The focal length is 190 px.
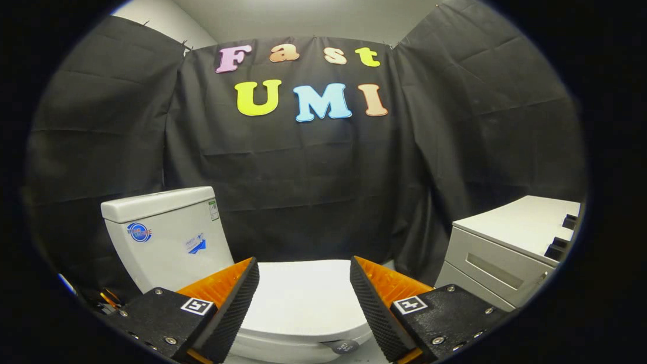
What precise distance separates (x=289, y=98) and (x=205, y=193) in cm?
101.8

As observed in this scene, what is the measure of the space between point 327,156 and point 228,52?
4.479 feet

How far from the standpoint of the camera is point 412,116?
1123mm

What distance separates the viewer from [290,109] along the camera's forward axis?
1.21 metres

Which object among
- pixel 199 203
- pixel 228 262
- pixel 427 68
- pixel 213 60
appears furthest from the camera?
pixel 213 60

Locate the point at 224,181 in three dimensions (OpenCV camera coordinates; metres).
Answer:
(-0.616, -0.003, 1.087)

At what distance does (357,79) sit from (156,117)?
1.48 meters

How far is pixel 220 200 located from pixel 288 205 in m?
0.44

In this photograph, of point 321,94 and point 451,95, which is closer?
point 451,95

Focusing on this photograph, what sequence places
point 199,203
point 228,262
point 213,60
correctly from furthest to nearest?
point 213,60
point 228,262
point 199,203

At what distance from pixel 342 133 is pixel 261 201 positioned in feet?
2.38

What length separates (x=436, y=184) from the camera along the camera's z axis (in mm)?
976

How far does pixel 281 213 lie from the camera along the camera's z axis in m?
1.15

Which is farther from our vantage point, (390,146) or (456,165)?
(390,146)

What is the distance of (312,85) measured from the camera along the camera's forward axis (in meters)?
1.24

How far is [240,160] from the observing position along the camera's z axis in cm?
111.9

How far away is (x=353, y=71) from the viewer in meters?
1.28

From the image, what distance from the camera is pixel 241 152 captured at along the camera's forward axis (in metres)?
1.12

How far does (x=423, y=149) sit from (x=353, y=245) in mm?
847

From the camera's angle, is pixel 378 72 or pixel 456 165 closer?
pixel 456 165

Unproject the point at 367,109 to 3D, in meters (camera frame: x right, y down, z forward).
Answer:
(0.321, -0.585, 1.257)

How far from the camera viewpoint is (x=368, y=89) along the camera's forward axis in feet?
4.15

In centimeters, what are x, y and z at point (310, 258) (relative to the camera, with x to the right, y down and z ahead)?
(-7.8, 58.7, 118.6)
